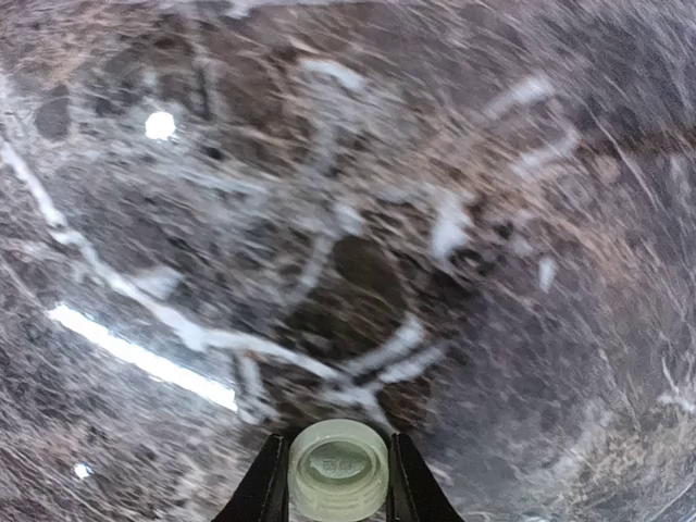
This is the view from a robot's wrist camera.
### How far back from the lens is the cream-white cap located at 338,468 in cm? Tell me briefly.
The depth is 8.7 centimetres.

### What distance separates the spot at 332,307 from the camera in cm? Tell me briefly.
About 9.0 centimetres from the camera.

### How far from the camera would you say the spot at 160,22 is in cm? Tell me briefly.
Somewhere near 7.7 centimetres.

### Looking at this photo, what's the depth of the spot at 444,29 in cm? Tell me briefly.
Depth: 7.9 centimetres.

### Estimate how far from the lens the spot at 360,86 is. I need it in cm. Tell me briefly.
It's 8.1 centimetres away.

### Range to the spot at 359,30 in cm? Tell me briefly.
I'd say 7.9 centimetres.

